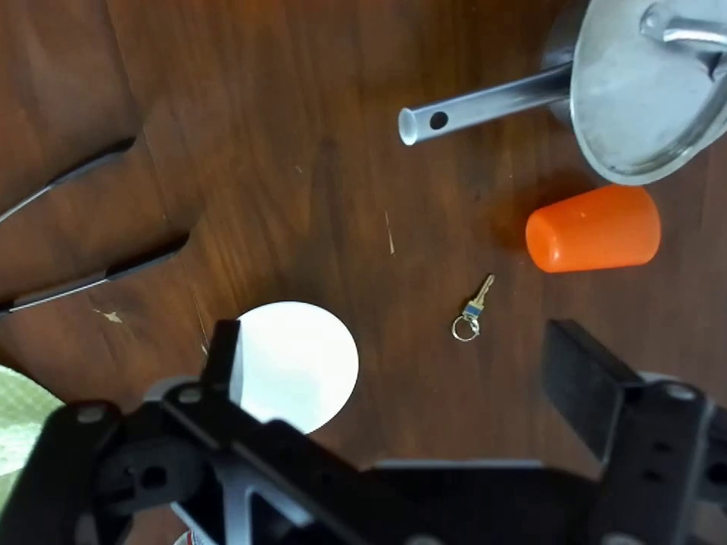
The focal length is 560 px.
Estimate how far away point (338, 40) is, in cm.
42.5
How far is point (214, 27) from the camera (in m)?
0.403
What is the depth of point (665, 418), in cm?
10.2
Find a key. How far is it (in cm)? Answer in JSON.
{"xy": [472, 309], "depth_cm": 53.5}
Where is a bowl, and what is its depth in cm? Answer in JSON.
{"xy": [301, 363], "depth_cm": 50.9}
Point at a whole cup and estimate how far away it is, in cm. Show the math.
Pixel: (594, 228)
Edges: (588, 192), (597, 269)
Size in pixels = sqrt((597 - 588)^2 + (269 - 192)^2) = 78 px
Physical size: about 6.7 cm
Depth = focal length * physical size / size in pixels = 560 * 6.7 / 78 = 48.1 cm
